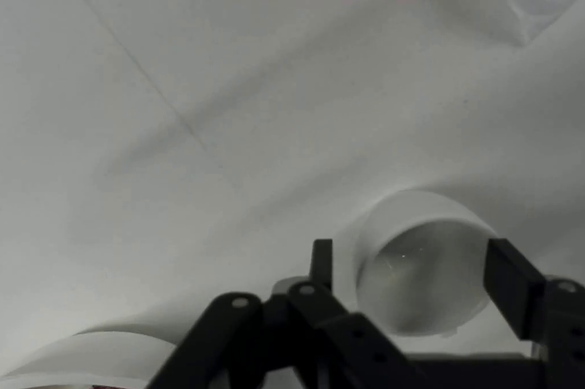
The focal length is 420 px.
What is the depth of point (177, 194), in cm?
19.3
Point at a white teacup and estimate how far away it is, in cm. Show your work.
Position in the image: (424, 266)
Edges: (416, 335), (430, 192)
Apparent span = √((430 - 416)² + (335 - 192)²) = 144 px
True span ≈ 7.1 cm
Depth = focal length · true span / apparent span = 420 · 7.1 / 144 = 20.7 cm
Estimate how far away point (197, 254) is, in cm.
21.2
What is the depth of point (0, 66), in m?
0.157
